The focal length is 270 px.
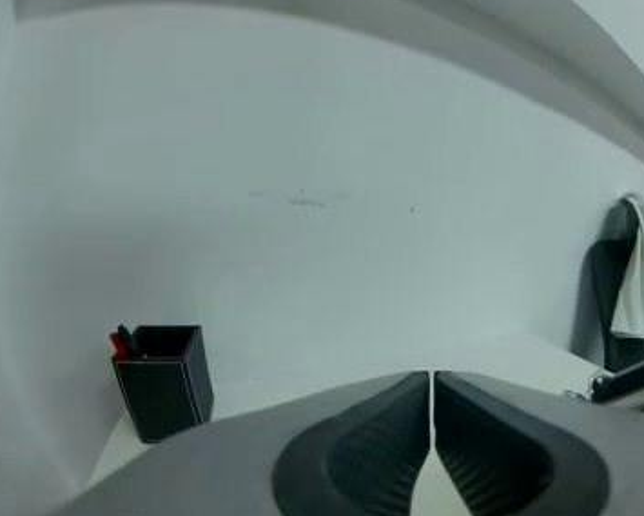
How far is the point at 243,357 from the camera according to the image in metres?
0.454

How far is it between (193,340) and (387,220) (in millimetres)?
325

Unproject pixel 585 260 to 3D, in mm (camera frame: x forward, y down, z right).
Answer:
(545, 25, 740)

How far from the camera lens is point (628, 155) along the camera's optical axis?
0.500 meters

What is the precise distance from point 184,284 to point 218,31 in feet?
1.220

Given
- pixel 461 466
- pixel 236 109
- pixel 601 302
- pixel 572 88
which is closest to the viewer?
pixel 461 466

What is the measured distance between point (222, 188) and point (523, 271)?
2.041 ft

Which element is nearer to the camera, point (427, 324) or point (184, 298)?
point (184, 298)

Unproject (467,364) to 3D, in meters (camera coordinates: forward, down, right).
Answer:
(0.453, 0.210, 0.259)

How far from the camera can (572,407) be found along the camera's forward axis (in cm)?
5.3

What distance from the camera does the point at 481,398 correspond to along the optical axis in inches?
2.90

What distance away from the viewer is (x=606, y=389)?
142 millimetres

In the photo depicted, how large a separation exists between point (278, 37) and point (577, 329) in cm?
106.3

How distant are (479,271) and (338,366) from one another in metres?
0.331

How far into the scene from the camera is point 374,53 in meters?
0.381

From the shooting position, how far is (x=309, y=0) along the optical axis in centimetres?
35.1

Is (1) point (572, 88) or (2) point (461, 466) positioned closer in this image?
(2) point (461, 466)

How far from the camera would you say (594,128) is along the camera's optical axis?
1.508ft

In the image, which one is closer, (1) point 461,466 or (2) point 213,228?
(1) point 461,466

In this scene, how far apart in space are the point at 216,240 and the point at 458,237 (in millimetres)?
409

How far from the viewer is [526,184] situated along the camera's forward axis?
1.528 feet

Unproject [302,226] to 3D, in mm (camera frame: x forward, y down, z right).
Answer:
(428, -48, -31)

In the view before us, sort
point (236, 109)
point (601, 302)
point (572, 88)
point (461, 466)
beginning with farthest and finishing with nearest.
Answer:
point (601, 302) > point (572, 88) > point (236, 109) > point (461, 466)
